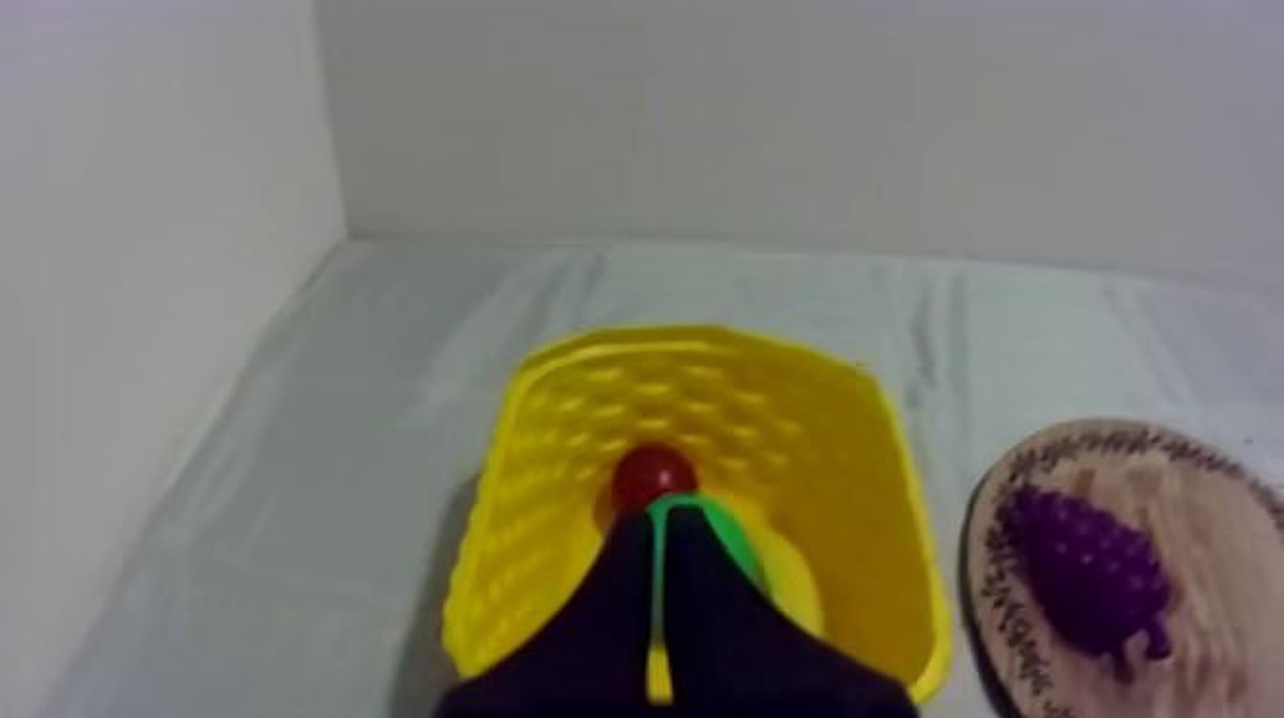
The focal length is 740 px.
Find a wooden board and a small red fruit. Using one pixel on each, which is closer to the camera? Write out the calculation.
Wooden board: pixel (1231, 592), depth: about 36.3 cm
Small red fruit: pixel (650, 470), depth: about 41.1 cm
Depths: 36.3 < 41.1
Closer to the camera: wooden board
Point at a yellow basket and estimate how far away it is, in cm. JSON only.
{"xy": [543, 442], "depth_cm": 39.3}
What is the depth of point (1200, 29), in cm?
53.3
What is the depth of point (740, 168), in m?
0.696
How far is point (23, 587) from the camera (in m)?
0.310
